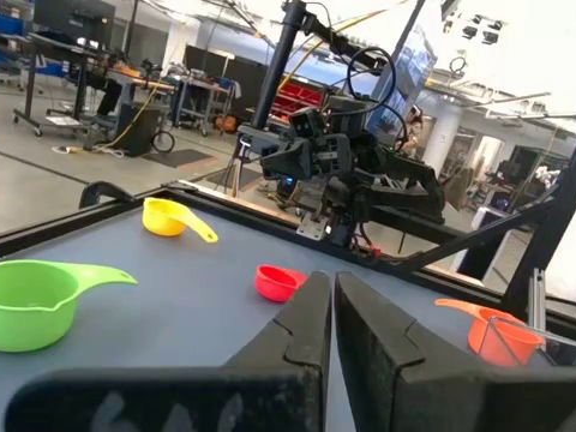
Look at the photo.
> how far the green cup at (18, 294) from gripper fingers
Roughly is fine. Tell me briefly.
Looks like 35cm.
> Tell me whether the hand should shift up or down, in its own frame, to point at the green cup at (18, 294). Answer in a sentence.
Move the gripper down.
